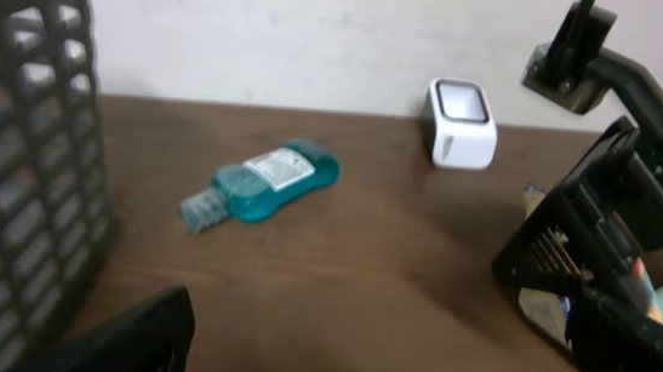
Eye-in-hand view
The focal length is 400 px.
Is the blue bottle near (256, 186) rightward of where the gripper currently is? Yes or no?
no

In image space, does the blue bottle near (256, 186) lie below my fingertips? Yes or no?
no

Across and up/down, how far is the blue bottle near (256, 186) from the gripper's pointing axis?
12.5 cm left, then 11.8 cm down

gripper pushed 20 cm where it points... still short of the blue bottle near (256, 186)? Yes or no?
yes

